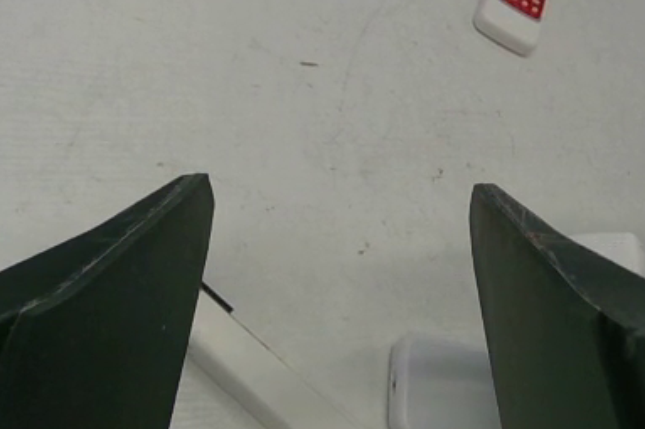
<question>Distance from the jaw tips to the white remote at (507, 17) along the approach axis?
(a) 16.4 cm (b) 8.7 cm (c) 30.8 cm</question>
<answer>(c) 30.8 cm</answer>
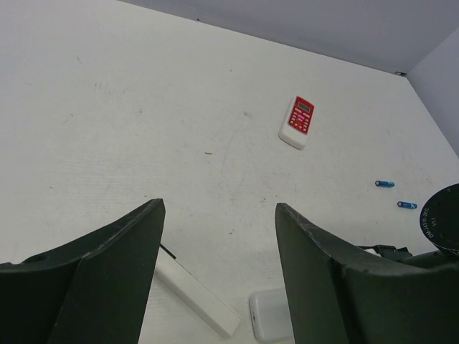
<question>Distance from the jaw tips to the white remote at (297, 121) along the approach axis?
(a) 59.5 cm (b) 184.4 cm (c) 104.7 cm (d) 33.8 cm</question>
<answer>(d) 33.8 cm</answer>
